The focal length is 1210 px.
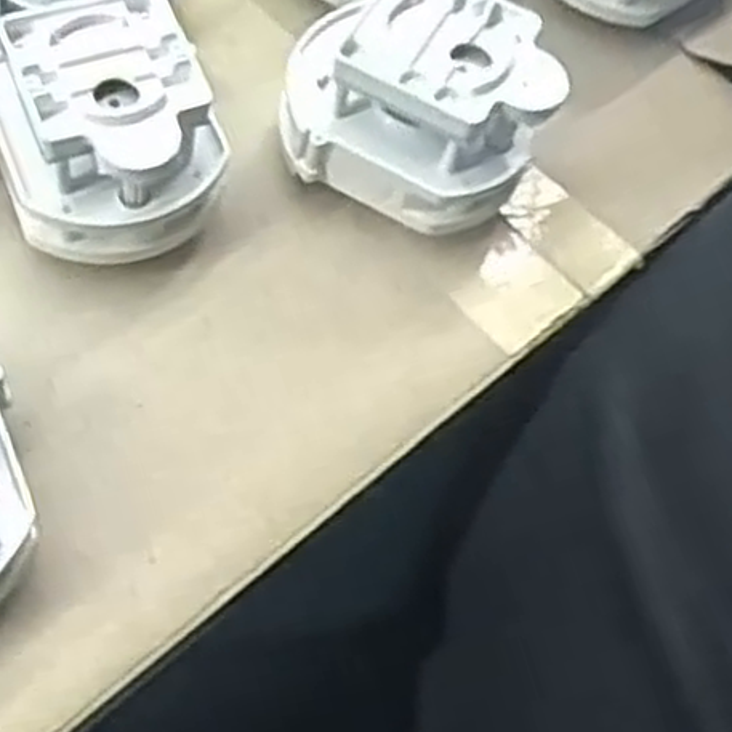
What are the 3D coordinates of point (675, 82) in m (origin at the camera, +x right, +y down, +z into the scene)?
(0.096, -0.090, 0.393)

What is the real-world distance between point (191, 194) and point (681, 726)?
175 millimetres

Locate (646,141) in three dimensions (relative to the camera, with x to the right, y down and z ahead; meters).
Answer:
(0.085, -0.069, 0.382)

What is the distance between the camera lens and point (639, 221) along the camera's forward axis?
365 mm

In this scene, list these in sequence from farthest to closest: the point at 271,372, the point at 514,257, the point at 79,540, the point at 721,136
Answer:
the point at 721,136
the point at 514,257
the point at 271,372
the point at 79,540

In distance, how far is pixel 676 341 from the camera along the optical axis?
0.323m

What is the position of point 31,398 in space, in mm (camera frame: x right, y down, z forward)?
(-85, 8, 299)

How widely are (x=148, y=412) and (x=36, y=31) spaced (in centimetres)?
10.1

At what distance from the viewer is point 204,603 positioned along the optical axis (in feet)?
0.937

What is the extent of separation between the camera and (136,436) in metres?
0.301

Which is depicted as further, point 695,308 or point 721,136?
point 721,136

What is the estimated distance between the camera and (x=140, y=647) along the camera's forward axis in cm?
27.8

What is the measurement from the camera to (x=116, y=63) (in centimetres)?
29.5

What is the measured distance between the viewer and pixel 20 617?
0.274 m

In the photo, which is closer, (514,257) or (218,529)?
(218,529)

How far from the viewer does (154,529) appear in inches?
11.46

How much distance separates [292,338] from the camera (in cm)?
32.1

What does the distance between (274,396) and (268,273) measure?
1.48 inches

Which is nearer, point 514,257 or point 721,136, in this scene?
point 514,257

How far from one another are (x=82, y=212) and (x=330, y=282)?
71 millimetres

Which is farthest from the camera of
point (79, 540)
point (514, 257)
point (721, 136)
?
point (721, 136)

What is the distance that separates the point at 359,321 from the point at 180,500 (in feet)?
0.232

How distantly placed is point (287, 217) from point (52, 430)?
92 mm
